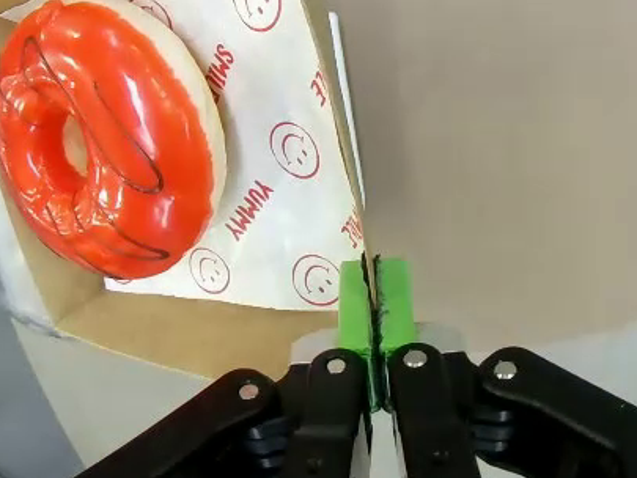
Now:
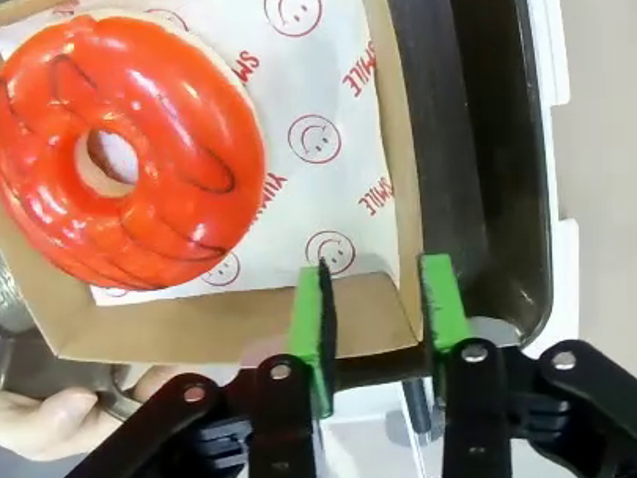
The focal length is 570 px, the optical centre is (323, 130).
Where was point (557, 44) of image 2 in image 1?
out of view
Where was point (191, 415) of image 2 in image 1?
on the gripper
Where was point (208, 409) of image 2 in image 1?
on the gripper
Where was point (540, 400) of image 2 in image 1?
on the gripper
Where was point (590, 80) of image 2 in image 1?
out of view
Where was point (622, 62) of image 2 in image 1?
out of view
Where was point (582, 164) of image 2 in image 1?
out of view
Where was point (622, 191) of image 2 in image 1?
out of view
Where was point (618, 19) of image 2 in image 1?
out of view
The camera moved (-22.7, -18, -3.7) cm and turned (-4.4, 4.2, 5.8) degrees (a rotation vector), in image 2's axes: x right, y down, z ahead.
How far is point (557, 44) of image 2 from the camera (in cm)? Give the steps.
Match in image 1: out of view, so can't triangulate
Estimated depth ≈ 36.4 cm
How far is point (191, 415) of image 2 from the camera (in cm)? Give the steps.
Match in image 1: it moves with the camera, so can't triangulate
Estimated depth ≈ 9.1 cm
